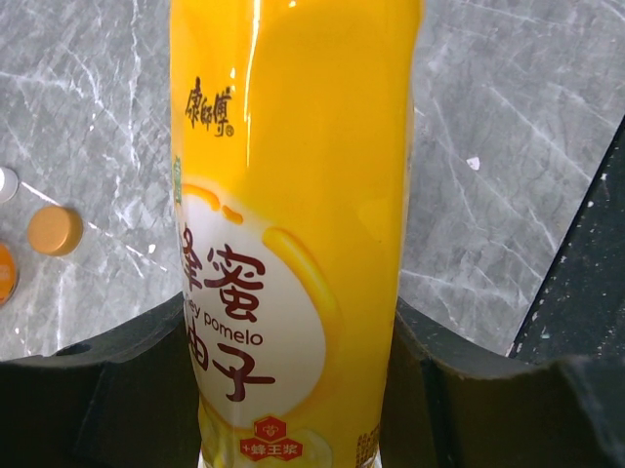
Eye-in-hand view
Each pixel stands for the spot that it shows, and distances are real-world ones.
Point x=63, y=299 to point x=59, y=80, how far? A rough figure will do. 19 centimetres.
Depth of point x=19, y=140 from the viewer? A rough figure will do. 33 centimetres.
Give the depth of point x=138, y=203 relative to the camera. A rough figure will do. 30 centimetres.
Range to point x=59, y=80? A rough figure will do. 33 centimetres.
Depth to point x=63, y=299, please. A rough figure will do. 30 centimetres.
Does the gap between the lens and point x=48, y=81 exceed 20 centimetres? Yep.
How much greater is the camera distance to point x=132, y=216 than to point x=584, y=267? A rough figure will do. 6 centimetres.
